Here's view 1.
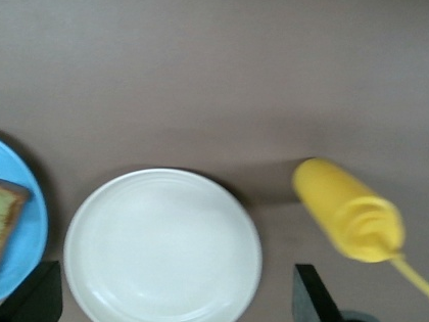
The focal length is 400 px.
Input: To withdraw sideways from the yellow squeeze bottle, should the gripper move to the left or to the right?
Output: left
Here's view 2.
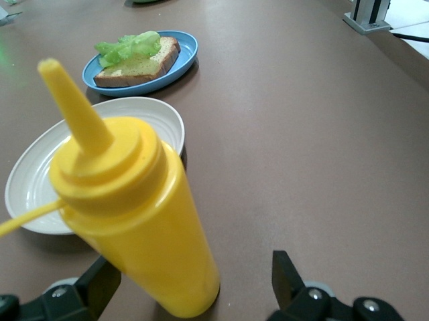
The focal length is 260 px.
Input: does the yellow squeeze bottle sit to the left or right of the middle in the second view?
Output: left
